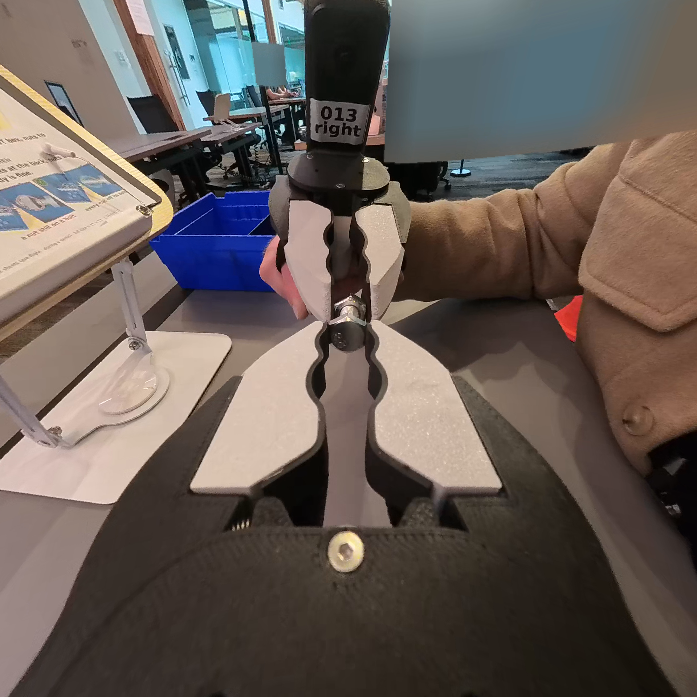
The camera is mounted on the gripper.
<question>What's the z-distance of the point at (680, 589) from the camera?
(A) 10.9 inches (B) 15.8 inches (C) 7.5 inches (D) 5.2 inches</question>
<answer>C</answer>
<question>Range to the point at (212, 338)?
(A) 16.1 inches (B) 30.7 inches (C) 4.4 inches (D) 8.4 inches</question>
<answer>A</answer>
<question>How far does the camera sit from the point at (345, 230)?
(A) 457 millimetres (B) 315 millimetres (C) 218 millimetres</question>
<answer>C</answer>
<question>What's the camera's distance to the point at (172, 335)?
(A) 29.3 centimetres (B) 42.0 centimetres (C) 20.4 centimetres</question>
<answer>B</answer>
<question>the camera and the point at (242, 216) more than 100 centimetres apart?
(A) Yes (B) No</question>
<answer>B</answer>
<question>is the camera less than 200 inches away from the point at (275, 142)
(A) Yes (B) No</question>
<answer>A</answer>
